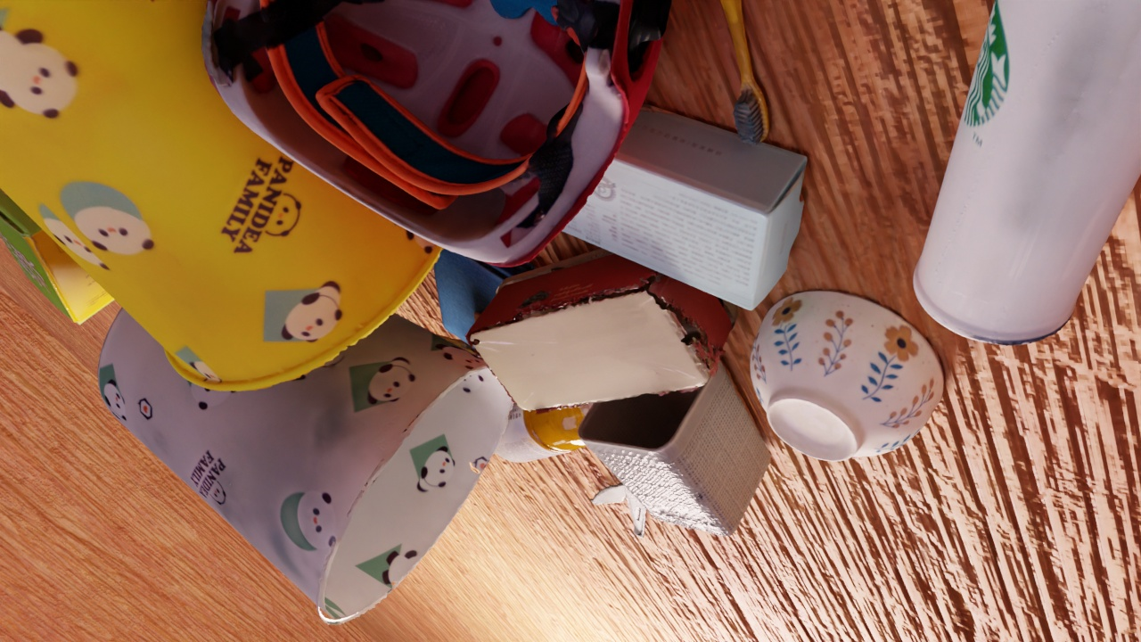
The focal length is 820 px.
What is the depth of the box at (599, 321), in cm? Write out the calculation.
Endpoints: (470, 345), (726, 309)
Actual span ≈ 17.2 cm
Apparent span = √((726 − 470)² + (345 − 309)²) = 259 px
Distance from the camera = focal length × actual span / apparent span = 820 × 17.2 / 259 = 54.5 cm
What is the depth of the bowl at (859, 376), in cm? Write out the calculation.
Endpoints: (750, 375), (943, 375)
Actual span ≈ 11.5 cm
Apparent span = 943 − 750 = 193 px
Distance from the camera = focal length × actual span / apparent span = 820 × 11.5 / 193 = 48.9 cm
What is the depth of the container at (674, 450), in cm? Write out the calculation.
Endpoints: (585, 444), (767, 444)
Actual span ≈ 13.5 cm
Apparent span = 767 − 585 = 182 px
Distance from the camera = focal length × actual span / apparent span = 820 × 13.5 / 182 = 60.8 cm
